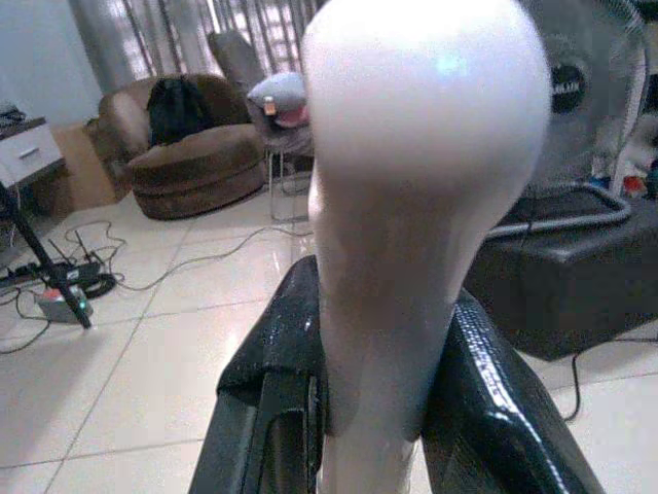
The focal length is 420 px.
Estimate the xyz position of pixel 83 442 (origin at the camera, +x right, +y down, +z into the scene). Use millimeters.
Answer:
(-589, 458, 981)

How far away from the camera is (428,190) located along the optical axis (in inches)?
2.37

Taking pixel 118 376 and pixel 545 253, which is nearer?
pixel 545 253

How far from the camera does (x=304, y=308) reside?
70 mm

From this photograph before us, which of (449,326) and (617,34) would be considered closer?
(449,326)

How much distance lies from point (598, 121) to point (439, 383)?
0.987 m

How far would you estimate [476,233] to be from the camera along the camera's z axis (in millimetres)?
70

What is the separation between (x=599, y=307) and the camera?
36.34 inches

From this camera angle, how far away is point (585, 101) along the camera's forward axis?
83.2cm

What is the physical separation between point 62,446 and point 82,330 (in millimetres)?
469

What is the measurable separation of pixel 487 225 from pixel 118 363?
4.407 feet

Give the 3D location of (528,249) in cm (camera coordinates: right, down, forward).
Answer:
(41.2, 0.3, 87.8)

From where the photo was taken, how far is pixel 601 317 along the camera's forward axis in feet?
3.093

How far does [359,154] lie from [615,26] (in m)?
1.031

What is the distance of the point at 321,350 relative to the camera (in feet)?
0.212

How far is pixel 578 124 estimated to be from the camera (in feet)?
2.774

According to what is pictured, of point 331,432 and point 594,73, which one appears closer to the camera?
point 331,432
